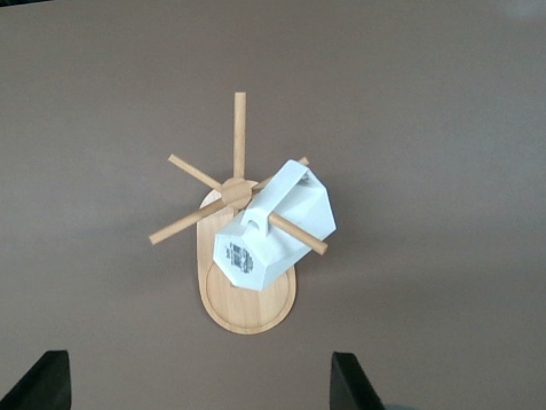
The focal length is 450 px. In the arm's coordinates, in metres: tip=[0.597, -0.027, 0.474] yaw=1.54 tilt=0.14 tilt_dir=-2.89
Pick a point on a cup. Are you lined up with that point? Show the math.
Cup: at (273, 230)
Going straight down, the gripper lands at: (235, 269)
Offset right in the image ≈ 0.041 m
Offset up in the image ≈ 0.054 m
Image right, in the arm's axes = (cos(yaw), sin(yaw)) = (cos(1.54), sin(1.54)) = (0.031, 1.000)
Image up, in the arm's axes = (-sin(yaw), cos(yaw)) = (-1.000, 0.031)
Move = offset right · image right + offset up · image up = 0.041 · (0.031, 1.000) + 0.054 · (-1.000, 0.031) = (-0.053, 0.043) m
Target = tip + move = (0.597, -0.027) + (-0.053, 0.043) = (0.544, 0.016) m
Distance to move = √((-0.053)² + 0.043²) = 0.068 m
Lined up (within 0.02 m)? 0.068 ≥ 0.02, so no
